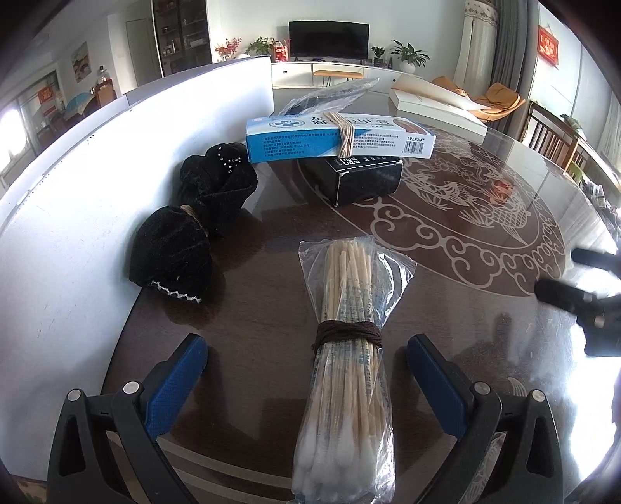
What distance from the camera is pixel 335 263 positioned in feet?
0.385

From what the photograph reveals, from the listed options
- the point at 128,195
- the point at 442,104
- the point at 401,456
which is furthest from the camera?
the point at 442,104

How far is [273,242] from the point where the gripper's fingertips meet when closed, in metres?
0.064

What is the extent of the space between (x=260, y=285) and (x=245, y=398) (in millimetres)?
65

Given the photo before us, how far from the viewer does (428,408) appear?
94 mm

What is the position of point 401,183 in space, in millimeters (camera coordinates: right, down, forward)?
(92, -81, 202)

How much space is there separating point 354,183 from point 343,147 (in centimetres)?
2.8

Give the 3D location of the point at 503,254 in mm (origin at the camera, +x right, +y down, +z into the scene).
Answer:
(172, -13, 152)

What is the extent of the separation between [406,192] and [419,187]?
0.069 ft

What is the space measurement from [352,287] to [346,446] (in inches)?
2.67

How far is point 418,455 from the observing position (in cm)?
8.0

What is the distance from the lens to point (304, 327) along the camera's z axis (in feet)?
0.407

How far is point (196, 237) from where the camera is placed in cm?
12.4

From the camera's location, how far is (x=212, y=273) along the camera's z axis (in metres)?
0.145

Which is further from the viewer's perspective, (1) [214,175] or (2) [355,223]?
(2) [355,223]

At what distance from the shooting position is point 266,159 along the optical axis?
14.7 cm

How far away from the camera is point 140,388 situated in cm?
6.2

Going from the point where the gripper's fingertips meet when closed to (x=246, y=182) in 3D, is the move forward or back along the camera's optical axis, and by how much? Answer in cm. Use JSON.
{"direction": "forward", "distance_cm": 2.4}

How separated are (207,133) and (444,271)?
0.223 m

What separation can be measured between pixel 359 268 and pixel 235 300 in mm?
72

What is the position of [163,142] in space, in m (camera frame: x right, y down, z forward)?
(-0.096, -0.087, 0.127)

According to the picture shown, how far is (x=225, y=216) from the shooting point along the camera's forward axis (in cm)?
14.2

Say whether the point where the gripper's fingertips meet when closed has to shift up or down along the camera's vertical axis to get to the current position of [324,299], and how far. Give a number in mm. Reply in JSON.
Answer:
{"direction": "up", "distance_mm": 21}

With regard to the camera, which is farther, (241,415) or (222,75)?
(222,75)

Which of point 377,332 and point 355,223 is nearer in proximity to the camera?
point 377,332

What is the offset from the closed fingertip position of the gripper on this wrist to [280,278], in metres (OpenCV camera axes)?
(-0.014, -0.029, 0.012)

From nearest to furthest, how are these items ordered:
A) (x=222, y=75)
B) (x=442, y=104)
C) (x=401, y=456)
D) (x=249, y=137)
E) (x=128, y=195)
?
(x=401, y=456) < (x=128, y=195) < (x=249, y=137) < (x=222, y=75) < (x=442, y=104)
